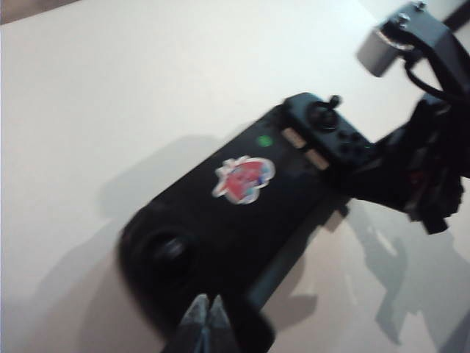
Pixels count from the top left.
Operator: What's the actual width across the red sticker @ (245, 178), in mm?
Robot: Width-wise, the red sticker @ (245, 178) comes in at 38 millimetres.
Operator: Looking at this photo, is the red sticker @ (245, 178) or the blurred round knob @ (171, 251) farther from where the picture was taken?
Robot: In terms of distance to the camera, between the red sticker @ (245, 178) and the blurred round knob @ (171, 251) the larger belongs to the red sticker.
